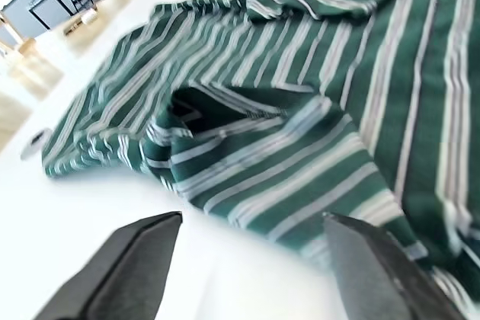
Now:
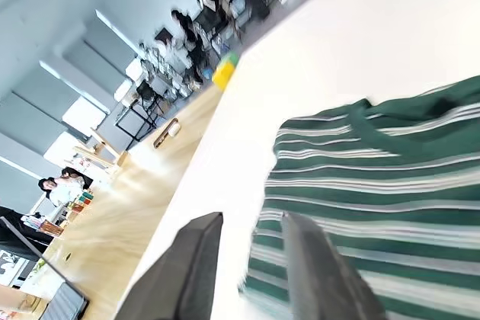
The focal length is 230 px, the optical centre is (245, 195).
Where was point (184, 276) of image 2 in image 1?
on the gripper
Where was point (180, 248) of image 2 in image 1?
on the gripper
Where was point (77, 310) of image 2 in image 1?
out of view
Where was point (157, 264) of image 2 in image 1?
on the gripper
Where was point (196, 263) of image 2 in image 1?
on the gripper
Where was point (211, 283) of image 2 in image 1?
on the gripper
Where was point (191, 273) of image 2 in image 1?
on the gripper
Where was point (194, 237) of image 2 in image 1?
on the gripper
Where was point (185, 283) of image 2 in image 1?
on the gripper
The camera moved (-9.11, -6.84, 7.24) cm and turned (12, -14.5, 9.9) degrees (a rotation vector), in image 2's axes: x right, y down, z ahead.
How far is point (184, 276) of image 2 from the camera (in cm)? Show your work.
Match in image 1: it moves with the camera, so can't triangulate
Estimated depth ≈ 6.0 cm
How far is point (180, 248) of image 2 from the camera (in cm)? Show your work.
Match in image 1: it moves with the camera, so can't triangulate
Estimated depth ≈ 6.8 cm
